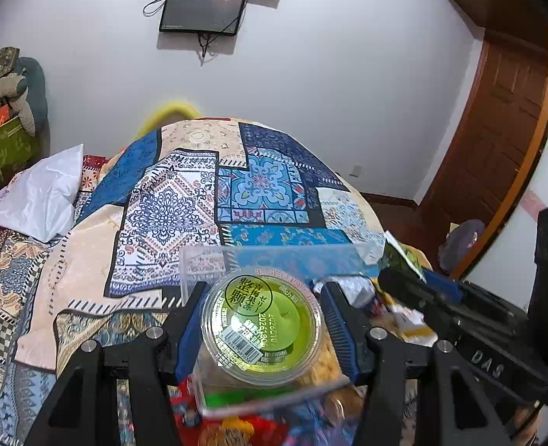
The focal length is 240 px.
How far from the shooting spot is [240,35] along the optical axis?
939 millimetres

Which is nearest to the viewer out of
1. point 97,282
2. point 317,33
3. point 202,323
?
point 202,323

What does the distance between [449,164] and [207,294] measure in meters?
2.240

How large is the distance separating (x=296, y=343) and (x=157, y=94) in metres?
1.365

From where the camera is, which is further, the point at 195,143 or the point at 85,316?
the point at 195,143

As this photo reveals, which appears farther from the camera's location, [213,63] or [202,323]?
[213,63]

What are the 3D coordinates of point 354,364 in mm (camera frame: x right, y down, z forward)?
(27, 47, 66)

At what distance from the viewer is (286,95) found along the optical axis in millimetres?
1225

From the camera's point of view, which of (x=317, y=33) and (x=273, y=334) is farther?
(x=317, y=33)

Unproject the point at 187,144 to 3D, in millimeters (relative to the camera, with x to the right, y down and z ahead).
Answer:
(-180, -164, 455)

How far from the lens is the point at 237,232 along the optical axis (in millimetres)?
378

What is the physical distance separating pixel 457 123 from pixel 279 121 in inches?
62.42

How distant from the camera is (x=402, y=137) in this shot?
1.562 metres

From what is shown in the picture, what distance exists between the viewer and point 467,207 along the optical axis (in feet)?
4.710

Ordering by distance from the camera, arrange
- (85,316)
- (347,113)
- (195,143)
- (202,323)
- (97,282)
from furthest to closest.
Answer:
(347,113)
(195,143)
(97,282)
(85,316)
(202,323)

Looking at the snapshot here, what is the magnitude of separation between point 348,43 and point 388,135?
74.9 cm

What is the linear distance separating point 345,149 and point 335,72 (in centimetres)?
55.6

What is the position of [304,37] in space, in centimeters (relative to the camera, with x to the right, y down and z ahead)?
(17.6, -101.7, 100.4)

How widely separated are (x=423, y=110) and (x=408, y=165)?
0.515 m

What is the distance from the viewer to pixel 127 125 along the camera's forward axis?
1.091m

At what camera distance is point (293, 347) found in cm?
9.9

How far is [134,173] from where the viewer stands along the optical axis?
43.2 centimetres

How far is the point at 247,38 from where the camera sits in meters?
0.960
